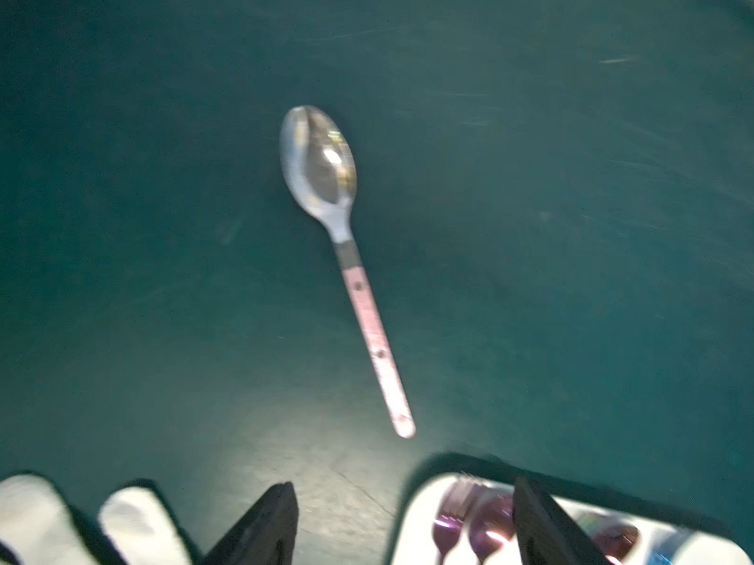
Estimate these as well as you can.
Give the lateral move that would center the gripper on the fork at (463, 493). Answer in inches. right: 1.6
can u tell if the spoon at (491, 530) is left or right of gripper right
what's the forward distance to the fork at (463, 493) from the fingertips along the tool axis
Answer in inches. 3.3
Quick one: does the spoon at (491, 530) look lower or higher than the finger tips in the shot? lower
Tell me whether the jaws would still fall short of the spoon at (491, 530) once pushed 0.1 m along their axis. no
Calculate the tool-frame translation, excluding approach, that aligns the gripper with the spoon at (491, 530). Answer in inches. right: 2.4 / down: 5.8
